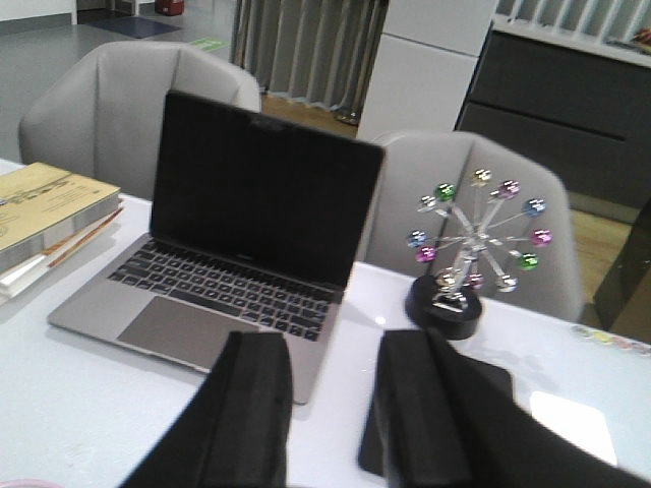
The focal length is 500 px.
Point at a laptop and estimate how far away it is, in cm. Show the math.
Location: (262, 197)
Endpoints: (178, 362), (257, 113)
Apparent span = sqrt((257 - 178)^2 + (362 - 113)^2) = 261 px
Real span: about 31.8 cm
Depth = focal length * real span / apparent span = 500 * 31.8 / 261 = 60.9 cm
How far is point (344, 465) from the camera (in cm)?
47.8
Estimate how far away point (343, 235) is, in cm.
67.3
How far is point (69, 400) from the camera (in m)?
0.482
